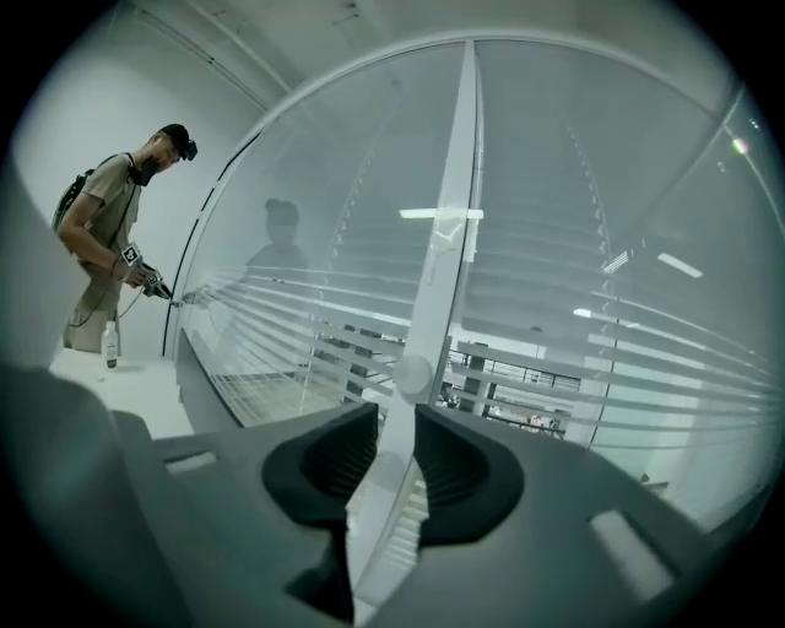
Width-wise, the knob comes in at 3.0 cm.
Between the knob located at (411, 373) and the blinds located at (307, 320), the distance is 17.9 cm.
